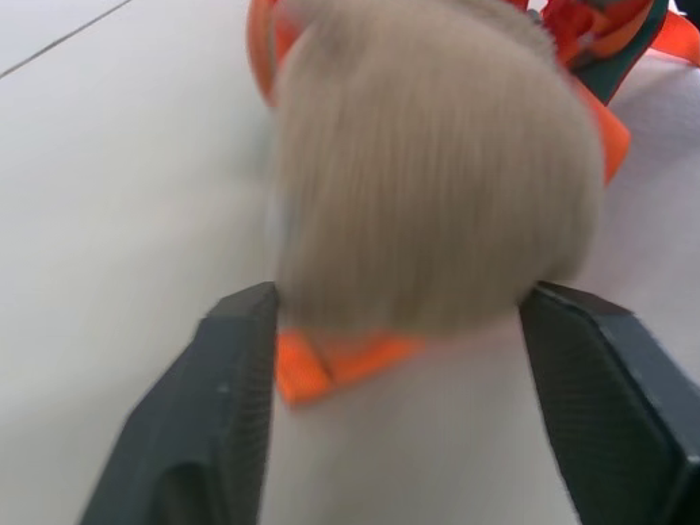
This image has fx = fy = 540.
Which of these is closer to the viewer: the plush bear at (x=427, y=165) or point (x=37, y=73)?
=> plush bear at (x=427, y=165)
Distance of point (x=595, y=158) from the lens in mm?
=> 94
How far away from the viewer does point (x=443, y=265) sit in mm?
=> 89
